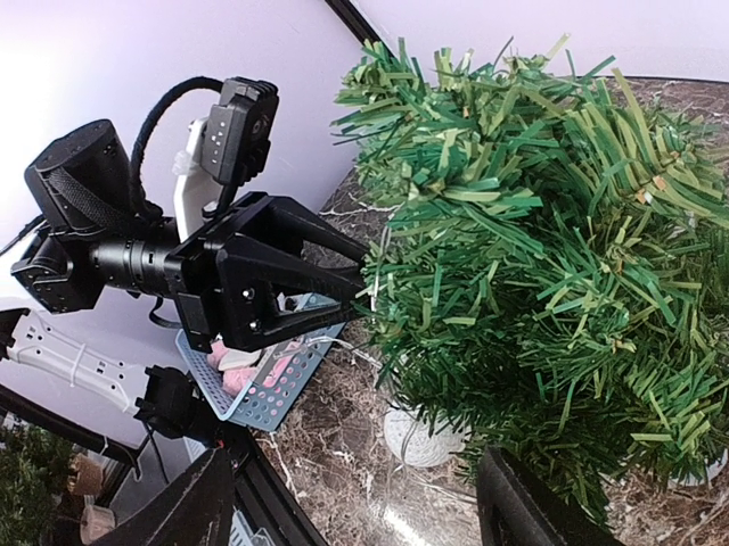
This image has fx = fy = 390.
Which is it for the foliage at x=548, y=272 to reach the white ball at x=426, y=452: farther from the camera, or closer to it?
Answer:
Farther.
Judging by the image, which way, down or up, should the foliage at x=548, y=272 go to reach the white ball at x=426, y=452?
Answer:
Down.
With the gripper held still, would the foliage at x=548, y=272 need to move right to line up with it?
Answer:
No.
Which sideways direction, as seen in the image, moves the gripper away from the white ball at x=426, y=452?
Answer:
Left.
